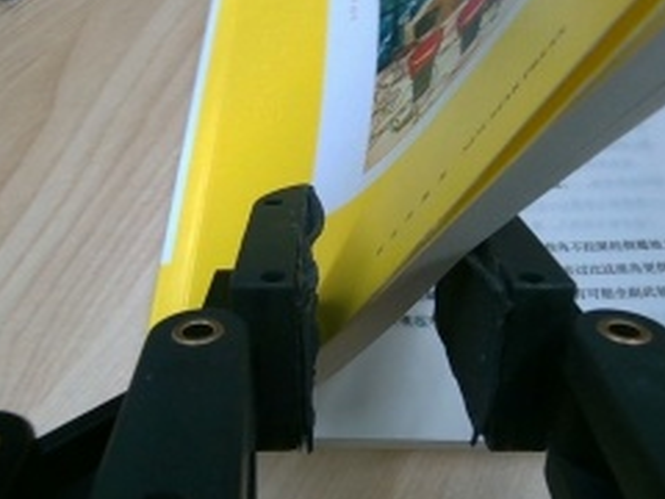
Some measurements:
### What distance separates the spot at pixel column 211, row 187 from the camera? I need it in centimetres. Round it. Number only.
17

### Could you estimate how far the spot at pixel column 380, row 270 is from the camera? I need it in centimetres. Round it. Number only.
10

### Estimate the true distance between the spot at pixel column 164, row 51 and the spot at pixel column 126, row 145. I need it in centimetres. Round it. Number only.
4

### What is the distance between the camera and the spot at pixel column 76, row 87? I need it in centimetres. Round it. Number only.
20

### How far off is the spot at pixel column 164, row 51 from whoever took this picture? I need it in centimetres. Round it. Number only.
21

### does the spot at pixel column 126, row 145 exceed 35 centimetres in distance from the camera
Return a boolean.
false

### Work out how far the spot at pixel column 513, row 181 is from the camera's viewpoint. I need it in centimetres. Round it. Number only.
7

### How far apart, point to point, are the spot at pixel column 513, row 181 and the spot at pixel column 92, row 192? I need it in centimetres. Round it. Number only.
14

